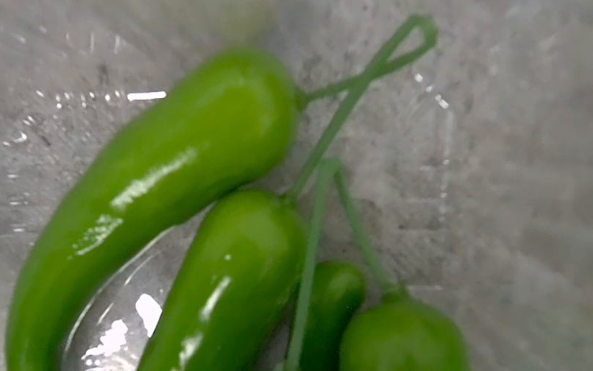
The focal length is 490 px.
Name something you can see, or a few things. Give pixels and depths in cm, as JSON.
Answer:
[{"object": "thin stems", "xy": [310, 262], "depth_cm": 9.6}, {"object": "long pepper", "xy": [179, 352], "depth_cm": 8.9}, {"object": "curved pepper", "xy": [125, 215], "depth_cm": 9.6}]

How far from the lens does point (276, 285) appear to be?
0.09 meters

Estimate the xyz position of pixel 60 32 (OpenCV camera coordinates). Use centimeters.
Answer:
(-5.3, -3.1, 11.4)

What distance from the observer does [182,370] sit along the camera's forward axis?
0.289ft

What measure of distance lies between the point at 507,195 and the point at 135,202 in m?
0.07

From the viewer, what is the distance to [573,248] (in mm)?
105

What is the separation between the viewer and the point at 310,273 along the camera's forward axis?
0.312 ft

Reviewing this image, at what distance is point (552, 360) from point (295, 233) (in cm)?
6.2

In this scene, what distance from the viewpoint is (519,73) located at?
0.10 metres

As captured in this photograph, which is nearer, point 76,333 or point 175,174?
point 175,174

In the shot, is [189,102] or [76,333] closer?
[189,102]

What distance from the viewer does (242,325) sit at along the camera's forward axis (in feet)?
0.30

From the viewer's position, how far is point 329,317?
0.314ft

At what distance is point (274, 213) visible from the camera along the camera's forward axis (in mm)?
93

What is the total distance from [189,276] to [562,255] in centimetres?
7.6

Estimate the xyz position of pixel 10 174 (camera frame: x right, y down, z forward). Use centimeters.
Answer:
(-6.9, -0.2, 11.6)

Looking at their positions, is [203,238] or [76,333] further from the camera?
[76,333]

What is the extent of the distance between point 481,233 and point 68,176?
0.306 ft
